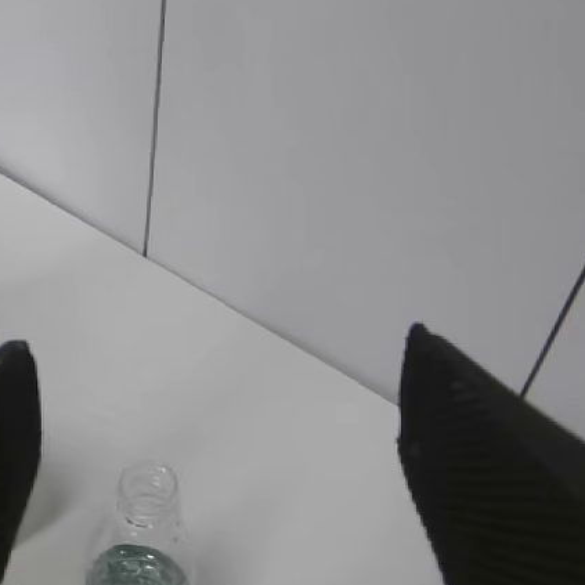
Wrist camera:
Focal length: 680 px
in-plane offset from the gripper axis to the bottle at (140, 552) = 3.9 centimetres to the left, then 21.4 centimetres down.
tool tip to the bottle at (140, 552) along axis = 14.9 centimetres.
